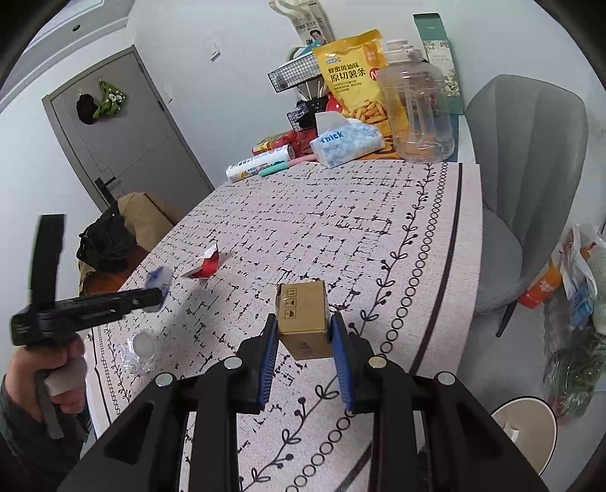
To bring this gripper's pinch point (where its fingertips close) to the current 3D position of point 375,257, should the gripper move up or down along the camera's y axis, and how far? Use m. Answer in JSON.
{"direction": "up", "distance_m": 0.039}

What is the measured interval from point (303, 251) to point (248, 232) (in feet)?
0.44

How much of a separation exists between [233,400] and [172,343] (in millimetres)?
261

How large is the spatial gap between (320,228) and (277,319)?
0.22 metres

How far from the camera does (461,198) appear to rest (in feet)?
0.84

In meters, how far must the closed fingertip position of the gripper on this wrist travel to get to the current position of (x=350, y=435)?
0.10

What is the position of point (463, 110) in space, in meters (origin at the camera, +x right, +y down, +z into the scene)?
(0.505, -0.470, 0.484)

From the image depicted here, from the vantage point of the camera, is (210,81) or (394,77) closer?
(394,77)

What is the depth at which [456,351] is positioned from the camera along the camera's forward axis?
143 millimetres

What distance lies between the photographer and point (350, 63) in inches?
16.44

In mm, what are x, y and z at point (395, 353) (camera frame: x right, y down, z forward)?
(73, 75, 164)

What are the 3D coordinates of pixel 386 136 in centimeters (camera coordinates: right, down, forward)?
(20.0, -29.8, 47.8)

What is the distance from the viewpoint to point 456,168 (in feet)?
0.99

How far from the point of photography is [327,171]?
0.44m

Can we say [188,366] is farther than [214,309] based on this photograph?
No

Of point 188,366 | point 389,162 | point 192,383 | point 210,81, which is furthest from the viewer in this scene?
point 210,81

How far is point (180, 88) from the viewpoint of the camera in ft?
3.67

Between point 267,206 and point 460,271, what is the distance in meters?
0.34

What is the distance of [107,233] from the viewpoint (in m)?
0.64

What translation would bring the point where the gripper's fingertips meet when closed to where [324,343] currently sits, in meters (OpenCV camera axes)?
(0.010, 0.008, -0.012)

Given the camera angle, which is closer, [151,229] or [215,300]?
[215,300]

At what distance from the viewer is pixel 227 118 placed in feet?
3.82

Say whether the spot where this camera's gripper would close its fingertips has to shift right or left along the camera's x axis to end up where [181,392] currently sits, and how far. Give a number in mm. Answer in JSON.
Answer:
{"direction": "left", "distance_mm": 42}

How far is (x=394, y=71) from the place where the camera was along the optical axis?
260 mm

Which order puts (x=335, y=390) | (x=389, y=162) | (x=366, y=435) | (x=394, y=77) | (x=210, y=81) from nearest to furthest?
(x=366, y=435)
(x=335, y=390)
(x=394, y=77)
(x=389, y=162)
(x=210, y=81)

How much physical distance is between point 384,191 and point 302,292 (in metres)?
0.27

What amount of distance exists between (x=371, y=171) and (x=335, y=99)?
30.7cm
